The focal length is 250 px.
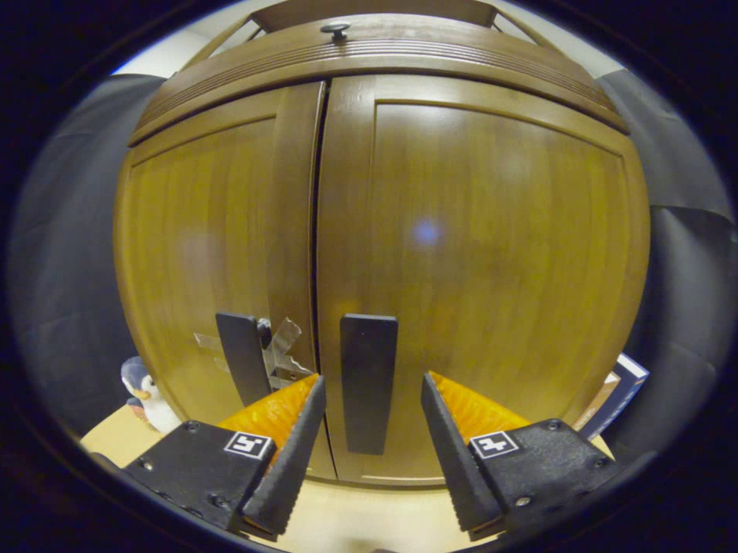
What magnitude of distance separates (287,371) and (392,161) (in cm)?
19.2

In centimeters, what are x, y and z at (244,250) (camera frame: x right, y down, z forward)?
(-9.1, -2.2, 16.3)

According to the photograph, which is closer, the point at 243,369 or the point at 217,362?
the point at 243,369

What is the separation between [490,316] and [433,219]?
84mm

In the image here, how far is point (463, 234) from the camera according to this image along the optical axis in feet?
0.46

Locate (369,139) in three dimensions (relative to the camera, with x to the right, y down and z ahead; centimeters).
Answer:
(0.0, -10.0, 13.5)

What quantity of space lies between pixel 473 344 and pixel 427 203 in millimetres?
113

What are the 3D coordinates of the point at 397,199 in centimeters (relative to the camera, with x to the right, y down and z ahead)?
(1.7, -5.4, 14.2)

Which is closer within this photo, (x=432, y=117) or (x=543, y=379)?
(x=432, y=117)

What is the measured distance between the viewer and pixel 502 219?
13.5 cm

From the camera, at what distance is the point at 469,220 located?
0.14 meters

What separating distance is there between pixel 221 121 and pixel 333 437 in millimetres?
358

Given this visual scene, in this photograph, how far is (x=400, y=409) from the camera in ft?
0.59

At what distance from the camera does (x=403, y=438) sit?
18.9cm

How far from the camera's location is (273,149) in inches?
5.66

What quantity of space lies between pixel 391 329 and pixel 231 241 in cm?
13.6

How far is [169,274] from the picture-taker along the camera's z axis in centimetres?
17.6

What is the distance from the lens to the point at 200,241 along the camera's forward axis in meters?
0.17

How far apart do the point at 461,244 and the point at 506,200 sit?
46 mm

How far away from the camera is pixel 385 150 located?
135mm
